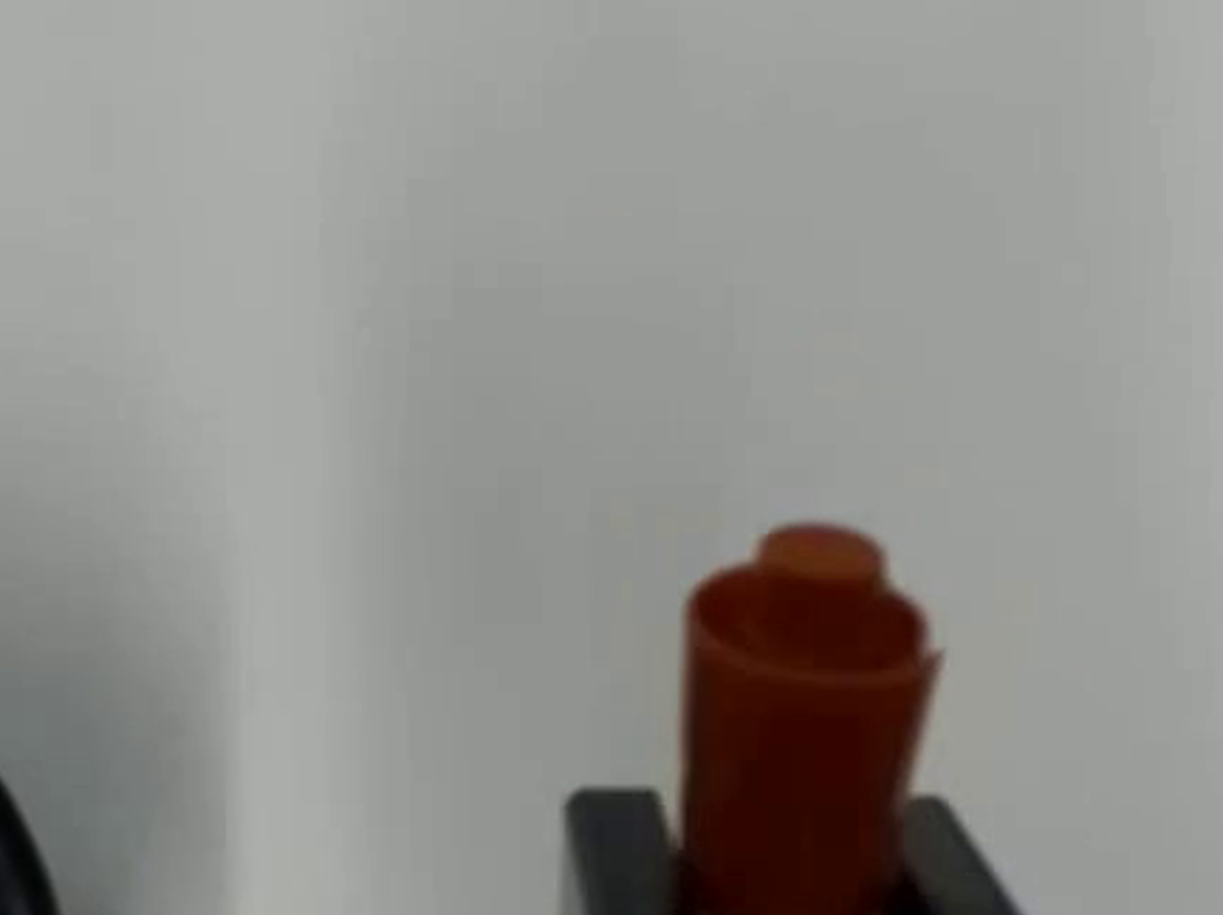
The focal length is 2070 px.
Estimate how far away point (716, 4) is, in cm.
39.5
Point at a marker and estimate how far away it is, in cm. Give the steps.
Position in the image: (803, 761)
Edges: (684, 847), (899, 858)
Size in the image = sqrt((899 - 684)**2 + (858 - 847)**2) = 215 px
Physical size ~ 1.6 cm
Distance from the camera = focal length * physical size / size in the image = 2070 * 1.6 / 215 = 15.4 cm
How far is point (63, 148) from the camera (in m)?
0.36
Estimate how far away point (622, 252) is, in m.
0.38
